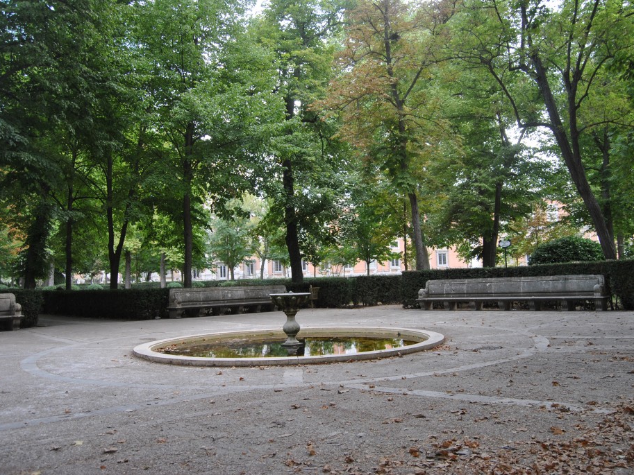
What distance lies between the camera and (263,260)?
52.4m

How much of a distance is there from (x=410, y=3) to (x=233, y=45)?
23.9ft

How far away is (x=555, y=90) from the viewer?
2576 centimetres

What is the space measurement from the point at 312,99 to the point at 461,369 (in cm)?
1807

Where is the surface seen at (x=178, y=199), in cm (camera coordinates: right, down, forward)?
(-599, -165, 2146)

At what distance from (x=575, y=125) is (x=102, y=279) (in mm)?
67739

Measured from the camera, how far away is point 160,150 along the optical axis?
20879mm

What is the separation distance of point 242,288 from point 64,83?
1013 cm

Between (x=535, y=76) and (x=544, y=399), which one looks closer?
(x=544, y=399)

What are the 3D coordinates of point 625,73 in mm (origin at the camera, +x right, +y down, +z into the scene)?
(6949, -3709, 10965)

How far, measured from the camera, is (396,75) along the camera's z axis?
1956cm

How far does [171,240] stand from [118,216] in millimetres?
2851

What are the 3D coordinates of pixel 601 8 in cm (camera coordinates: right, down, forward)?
(921, -741, 1576)

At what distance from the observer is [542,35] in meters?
16.9

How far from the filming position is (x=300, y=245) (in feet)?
87.4

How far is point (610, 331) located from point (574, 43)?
12.0 m

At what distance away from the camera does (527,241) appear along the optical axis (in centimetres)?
4091

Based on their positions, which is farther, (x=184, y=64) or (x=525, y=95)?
(x=525, y=95)

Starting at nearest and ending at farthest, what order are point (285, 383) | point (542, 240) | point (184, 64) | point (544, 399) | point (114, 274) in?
point (544, 399) → point (285, 383) → point (184, 64) → point (114, 274) → point (542, 240)

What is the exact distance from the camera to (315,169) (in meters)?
23.8

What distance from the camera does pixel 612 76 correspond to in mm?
21065

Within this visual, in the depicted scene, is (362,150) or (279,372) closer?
(279,372)

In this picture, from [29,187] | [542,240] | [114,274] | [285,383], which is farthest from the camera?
[542,240]
